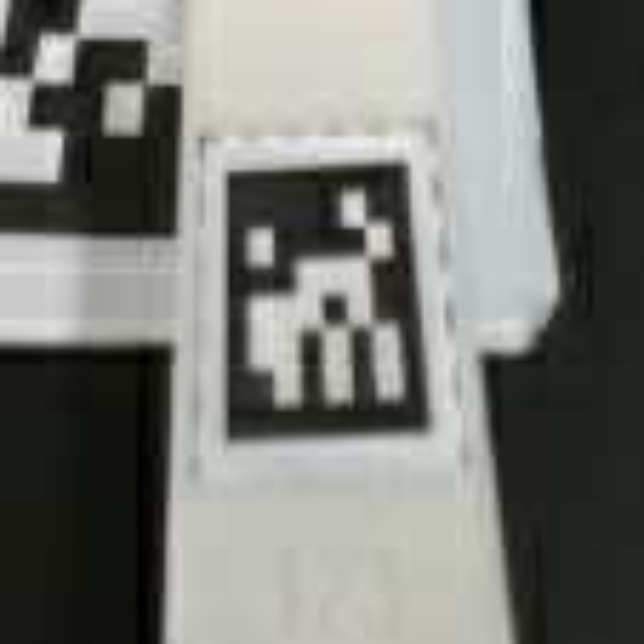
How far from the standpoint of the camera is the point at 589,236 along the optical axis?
13.2 cm

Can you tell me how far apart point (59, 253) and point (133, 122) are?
0.057ft

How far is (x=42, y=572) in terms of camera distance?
0.374 feet

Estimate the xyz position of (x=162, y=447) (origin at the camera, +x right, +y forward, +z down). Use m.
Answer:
(-0.022, 0.120, 0.010)

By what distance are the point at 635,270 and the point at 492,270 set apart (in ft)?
0.07

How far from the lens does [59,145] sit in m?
0.14

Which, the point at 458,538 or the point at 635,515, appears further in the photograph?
the point at 635,515

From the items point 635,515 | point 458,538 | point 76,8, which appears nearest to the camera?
point 458,538

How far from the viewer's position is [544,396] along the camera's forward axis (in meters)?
0.12

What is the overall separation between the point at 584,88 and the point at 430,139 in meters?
0.05

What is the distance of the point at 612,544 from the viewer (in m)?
0.12

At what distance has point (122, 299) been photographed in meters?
0.13

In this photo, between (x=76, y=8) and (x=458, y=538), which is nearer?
(x=458, y=538)

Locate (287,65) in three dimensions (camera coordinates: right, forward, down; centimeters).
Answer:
(-0.4, 10.4, -1.7)

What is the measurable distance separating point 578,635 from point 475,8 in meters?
0.06

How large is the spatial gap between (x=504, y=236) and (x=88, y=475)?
6.2 centimetres

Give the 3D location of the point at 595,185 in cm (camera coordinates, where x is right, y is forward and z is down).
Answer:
(4.1, 13.6, -1.1)

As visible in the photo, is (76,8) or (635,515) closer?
(635,515)

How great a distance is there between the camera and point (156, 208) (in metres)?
0.13

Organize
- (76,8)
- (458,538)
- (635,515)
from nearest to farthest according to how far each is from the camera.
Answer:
(458,538) → (635,515) → (76,8)

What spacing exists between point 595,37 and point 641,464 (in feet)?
0.15

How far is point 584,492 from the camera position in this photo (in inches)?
4.65

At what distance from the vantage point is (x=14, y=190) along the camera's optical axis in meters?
0.14
